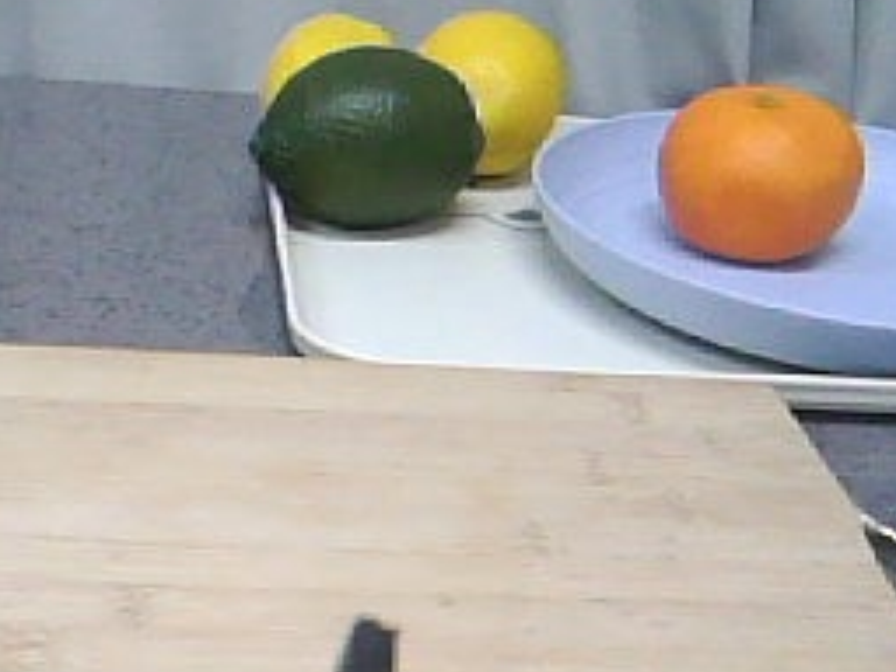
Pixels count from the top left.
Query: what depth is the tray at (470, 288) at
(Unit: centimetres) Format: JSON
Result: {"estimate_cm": 62.3}
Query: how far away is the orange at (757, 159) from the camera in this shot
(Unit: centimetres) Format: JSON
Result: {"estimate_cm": 62.0}
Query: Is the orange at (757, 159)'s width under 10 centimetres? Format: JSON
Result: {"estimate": true}
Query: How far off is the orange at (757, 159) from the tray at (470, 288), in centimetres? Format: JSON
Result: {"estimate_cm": 11.3}
